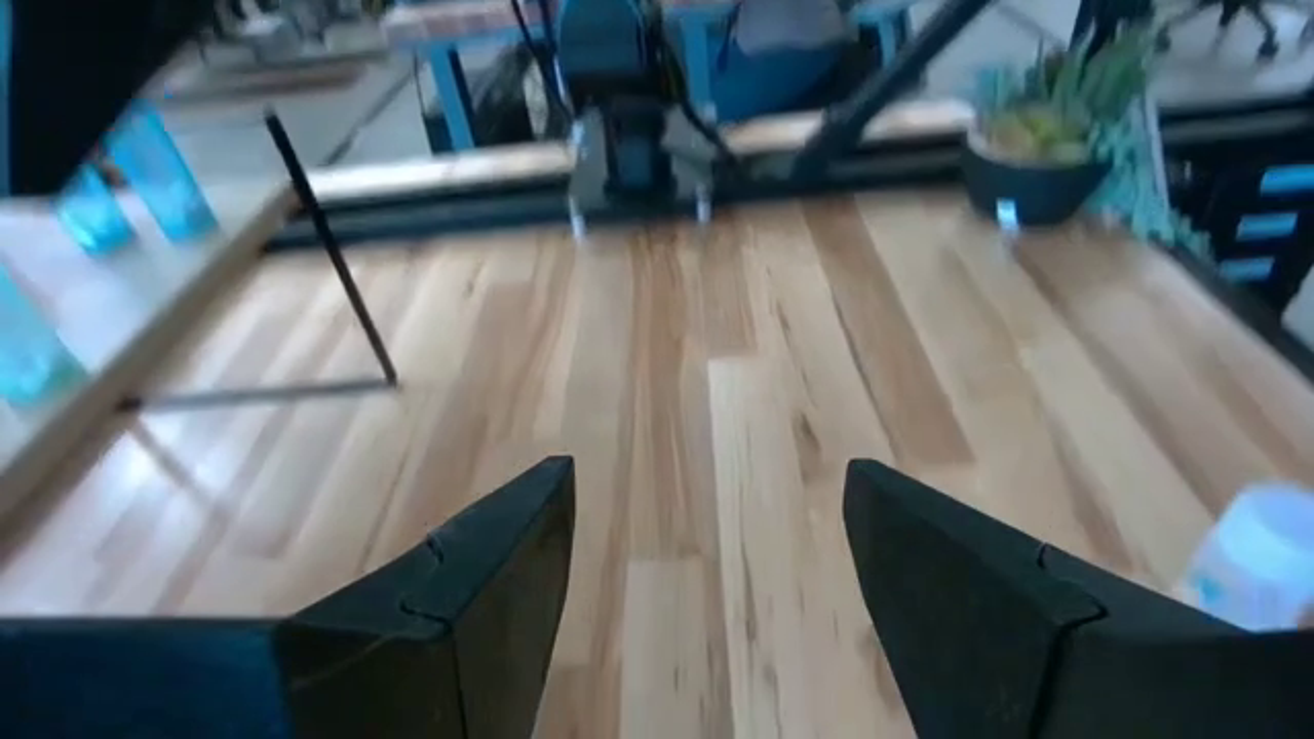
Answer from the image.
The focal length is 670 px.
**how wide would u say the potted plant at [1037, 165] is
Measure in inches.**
3.2 inches

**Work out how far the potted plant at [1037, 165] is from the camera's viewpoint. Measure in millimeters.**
439 millimeters

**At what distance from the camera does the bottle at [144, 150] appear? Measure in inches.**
11.2 inches

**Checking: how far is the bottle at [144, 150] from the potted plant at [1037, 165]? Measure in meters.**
0.500 meters

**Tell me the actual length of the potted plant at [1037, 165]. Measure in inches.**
5.0 inches

